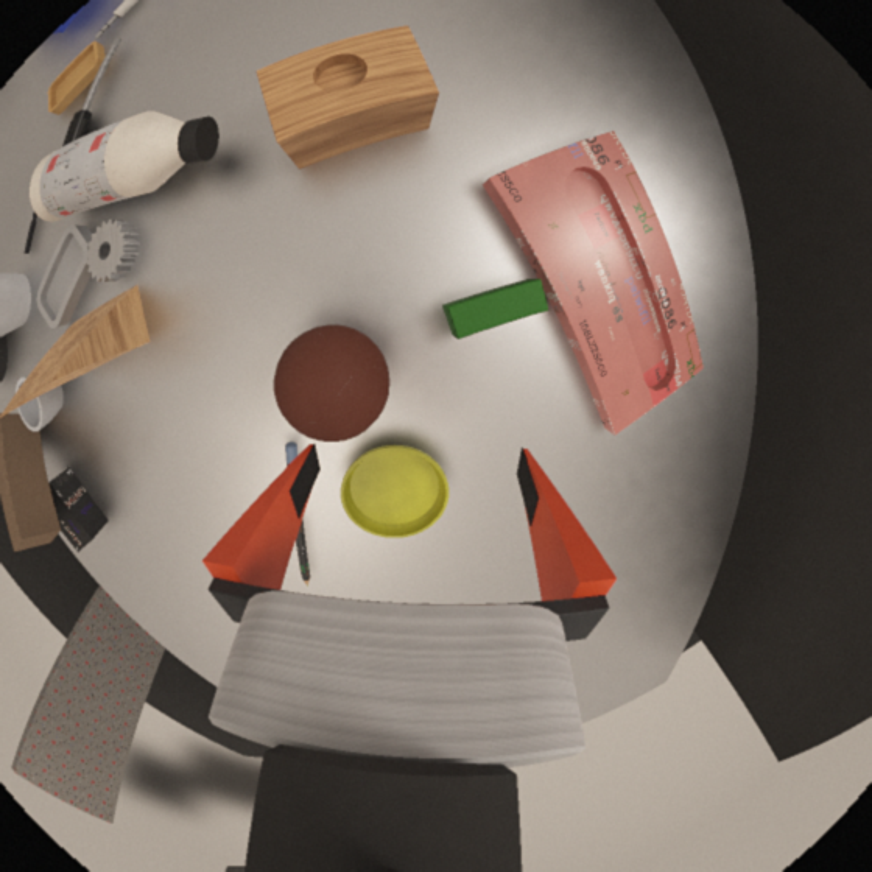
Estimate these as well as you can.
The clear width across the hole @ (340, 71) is 0.028 m.
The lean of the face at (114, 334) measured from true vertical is 0 deg.
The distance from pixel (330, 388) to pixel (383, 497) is 0.124 m.
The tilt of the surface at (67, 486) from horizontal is 90 deg.
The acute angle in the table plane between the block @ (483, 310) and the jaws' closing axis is 20 deg.
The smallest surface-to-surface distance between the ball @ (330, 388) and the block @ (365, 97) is 0.105 m.
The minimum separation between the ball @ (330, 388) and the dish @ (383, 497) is 0.027 m.
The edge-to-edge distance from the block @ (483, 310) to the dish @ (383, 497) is 0.080 m.
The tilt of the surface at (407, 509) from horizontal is 0 deg.
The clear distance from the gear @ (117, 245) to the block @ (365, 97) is 0.127 m.
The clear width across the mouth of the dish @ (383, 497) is 0.075 m.
